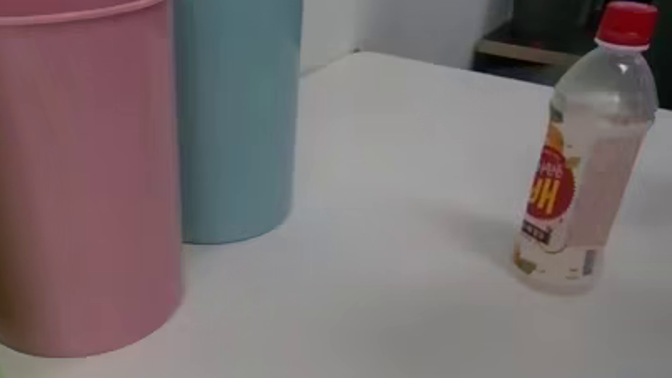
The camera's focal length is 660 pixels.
Okay, the bottle @ (597, 124) versus the pink bin @ (57, 120): which one's closer to the camera?
The pink bin.

How distant is the bottle @ (597, 124) from the pink bin @ (57, 120)? No need to be exact. Don't use digits.
Thirty-three centimetres.

Could a parallel gripper set to 3.9 centimetres close around the bottle @ (597, 124)? Return a boolean.
False

